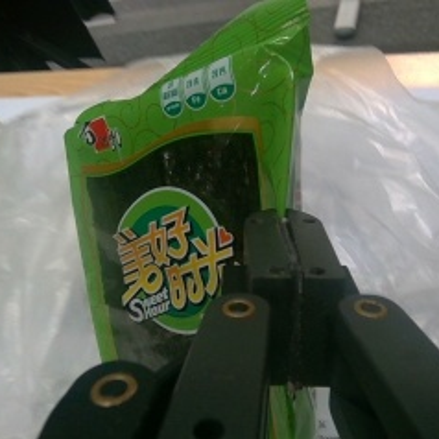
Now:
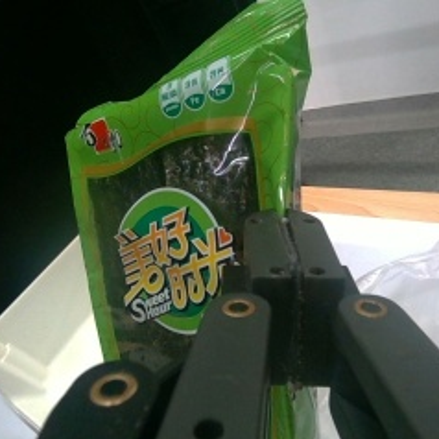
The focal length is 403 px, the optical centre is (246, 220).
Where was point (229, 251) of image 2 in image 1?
moved
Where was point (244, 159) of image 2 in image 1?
moved
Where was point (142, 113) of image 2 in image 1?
moved
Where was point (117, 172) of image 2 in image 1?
moved
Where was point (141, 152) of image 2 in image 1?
moved
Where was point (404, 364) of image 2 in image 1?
on the gripper
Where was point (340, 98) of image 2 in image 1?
out of view
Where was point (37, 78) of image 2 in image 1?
out of view
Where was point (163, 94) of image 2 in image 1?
moved
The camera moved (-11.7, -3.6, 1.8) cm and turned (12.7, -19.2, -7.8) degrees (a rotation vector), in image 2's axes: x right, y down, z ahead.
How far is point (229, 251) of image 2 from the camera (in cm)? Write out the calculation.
Match in image 1: it moved, so can't triangulate
Depth by eye ≈ 13.5 cm
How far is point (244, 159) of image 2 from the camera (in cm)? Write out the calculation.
Match in image 1: it moved, so can't triangulate
Depth by eye ≈ 12.9 cm
